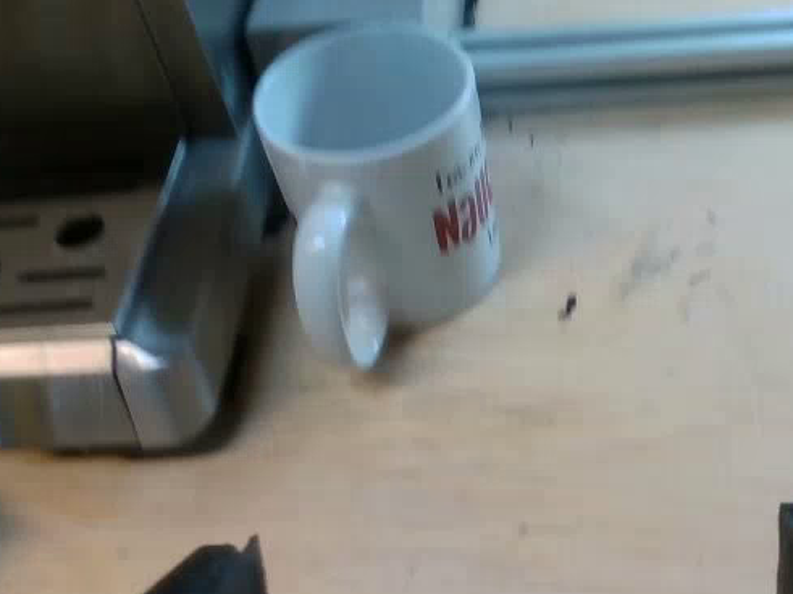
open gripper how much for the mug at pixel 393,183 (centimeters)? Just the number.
7.4

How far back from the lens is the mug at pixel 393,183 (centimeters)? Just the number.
34.3

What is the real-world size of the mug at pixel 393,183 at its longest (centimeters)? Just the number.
11.6

